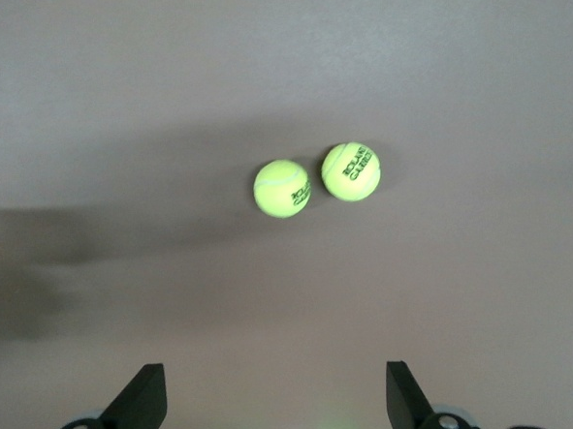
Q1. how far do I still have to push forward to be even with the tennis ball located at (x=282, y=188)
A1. Around 275 mm

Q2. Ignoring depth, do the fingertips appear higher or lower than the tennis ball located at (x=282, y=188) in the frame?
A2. Lower

